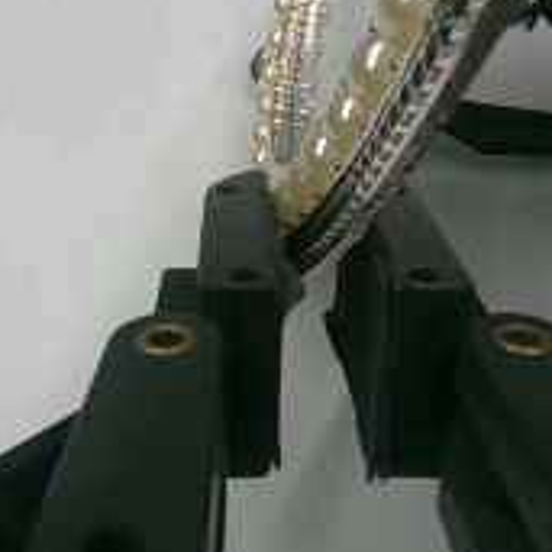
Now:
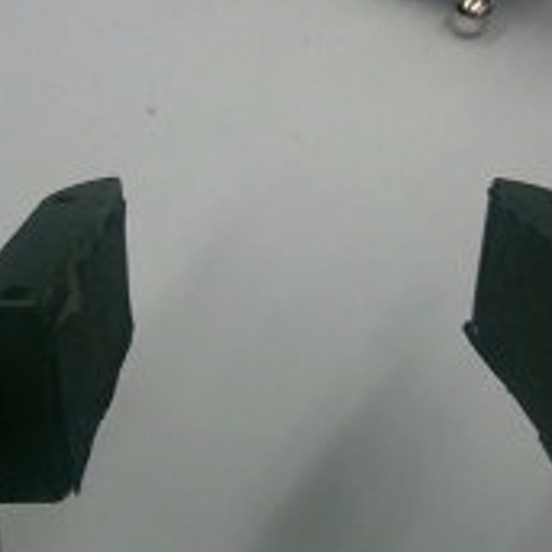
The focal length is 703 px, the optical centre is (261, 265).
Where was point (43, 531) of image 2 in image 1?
out of view
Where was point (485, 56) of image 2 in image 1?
hidden
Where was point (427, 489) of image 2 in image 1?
out of view
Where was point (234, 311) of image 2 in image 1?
out of view
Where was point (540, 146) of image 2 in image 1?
out of view
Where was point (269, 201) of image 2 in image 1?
out of view
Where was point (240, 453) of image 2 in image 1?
out of view
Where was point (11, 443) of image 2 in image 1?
on the gripper
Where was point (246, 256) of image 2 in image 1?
out of view
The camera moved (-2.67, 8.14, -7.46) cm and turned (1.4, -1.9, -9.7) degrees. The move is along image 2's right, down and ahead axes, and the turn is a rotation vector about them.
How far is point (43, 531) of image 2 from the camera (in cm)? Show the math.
Same point in image 1: out of view, so can't triangulate
Depth by eye: about 13.8 cm
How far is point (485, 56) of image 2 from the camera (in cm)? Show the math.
Same point in image 1: hidden, so can't triangulate
Depth by eye: about 20.6 cm
